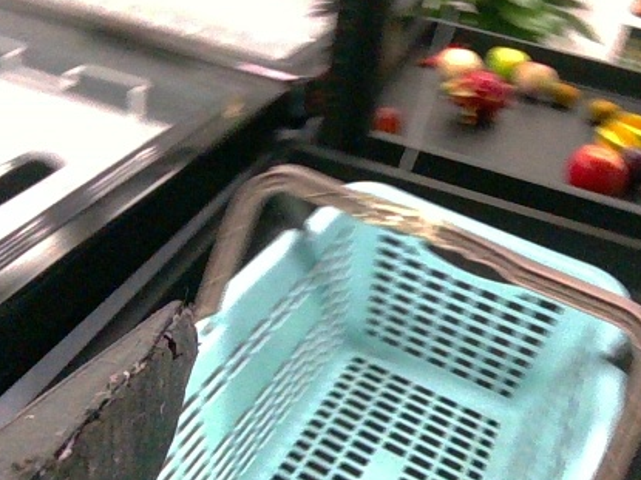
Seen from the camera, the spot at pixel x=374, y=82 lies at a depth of 892 millimetres.
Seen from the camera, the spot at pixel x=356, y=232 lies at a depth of 639 millimetres.
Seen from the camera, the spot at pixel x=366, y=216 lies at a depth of 381 millimetres.
